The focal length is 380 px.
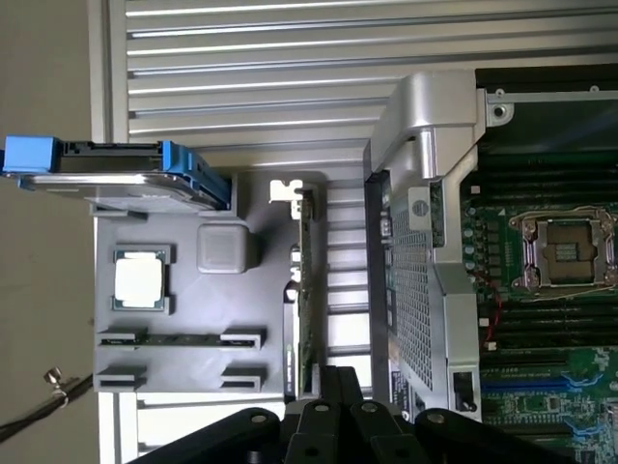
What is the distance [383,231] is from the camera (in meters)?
0.334

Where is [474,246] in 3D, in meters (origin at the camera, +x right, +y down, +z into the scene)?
(0.151, 0.010, 0.344)

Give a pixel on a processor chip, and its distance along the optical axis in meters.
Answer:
[144,280], 0.343 meters

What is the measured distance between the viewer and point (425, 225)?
210 millimetres

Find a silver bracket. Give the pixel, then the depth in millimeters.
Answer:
[285,190], 231 millimeters

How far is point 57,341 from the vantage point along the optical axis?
1.224 m

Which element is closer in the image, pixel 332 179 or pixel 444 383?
pixel 444 383

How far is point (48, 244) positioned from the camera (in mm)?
1245

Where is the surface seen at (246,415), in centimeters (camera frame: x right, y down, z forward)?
(-1.7, 4.8, 10.2)

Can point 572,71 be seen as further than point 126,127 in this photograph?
No

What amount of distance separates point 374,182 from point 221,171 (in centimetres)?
14.7

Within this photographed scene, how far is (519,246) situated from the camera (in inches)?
13.47

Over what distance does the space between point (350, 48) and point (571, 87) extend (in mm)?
229

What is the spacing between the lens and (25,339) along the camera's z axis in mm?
1230

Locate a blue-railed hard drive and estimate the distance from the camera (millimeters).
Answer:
(107, 175), 214 millimeters

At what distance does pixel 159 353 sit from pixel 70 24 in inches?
55.78

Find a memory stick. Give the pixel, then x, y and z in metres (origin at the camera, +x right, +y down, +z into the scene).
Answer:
[179,341], at (-0.115, 0.094, 0.338)

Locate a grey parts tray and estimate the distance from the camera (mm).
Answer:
(193, 320), 355 mm

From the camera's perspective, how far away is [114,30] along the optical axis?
1.235 feet

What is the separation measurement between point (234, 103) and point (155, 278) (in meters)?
0.183

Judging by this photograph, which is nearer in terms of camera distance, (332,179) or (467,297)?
(467,297)

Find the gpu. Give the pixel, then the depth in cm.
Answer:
[306,290], 29.0 cm

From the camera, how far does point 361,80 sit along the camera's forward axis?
373mm
